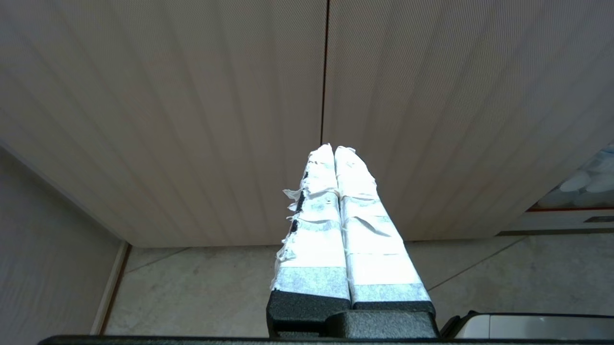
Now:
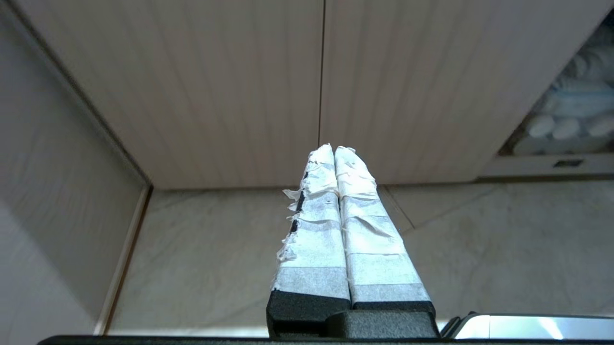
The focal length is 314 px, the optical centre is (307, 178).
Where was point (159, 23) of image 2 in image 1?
[114, 99]
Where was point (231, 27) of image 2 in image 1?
[206, 103]
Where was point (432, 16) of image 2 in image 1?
[464, 90]
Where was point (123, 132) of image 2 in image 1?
[88, 200]
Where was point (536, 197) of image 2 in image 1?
[562, 252]
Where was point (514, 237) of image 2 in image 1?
[540, 303]
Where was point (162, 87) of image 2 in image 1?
[128, 162]
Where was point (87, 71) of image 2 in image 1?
[32, 146]
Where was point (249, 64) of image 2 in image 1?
[231, 140]
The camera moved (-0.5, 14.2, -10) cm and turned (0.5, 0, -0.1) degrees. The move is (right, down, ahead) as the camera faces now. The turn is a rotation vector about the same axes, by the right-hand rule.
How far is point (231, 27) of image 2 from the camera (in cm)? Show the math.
Match in image 1: (206, 103)
Lens distortion: small
Without the rotation = (206, 103) rotated by (-0.5, 0, 0.1) degrees = (206, 106)
Parallax in y = 106 − 27 = 79 px
Pixels from centre = 106 − 178 = -72 px
Depth = (focal length × move down − pixels from centre × move ahead) / parallax = (314 × 14.2 − (-72) × (-10)) / 79 = (4458.8 − 720) / 79 = 3738.8 / 79 = 47.3 cm
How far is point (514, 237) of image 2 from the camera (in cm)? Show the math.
Match in image 1: (540, 303)
Lens distortion: small
Without the rotation = (540, 303) rotated by (-0.5, 0, 0.1) degrees = (541, 307)
Parallax in y = 307 − 237 = 70 px
Pixels from centre = 307 − 178 = 129 px
Depth = (focal length × move down − pixels from centre × move ahead) / parallax = (314 × 14.2 − 129 × (-10)) / 70 = (4458.8 − (-1290)) / 70 = 5748.8 / 70 = 82.1 cm
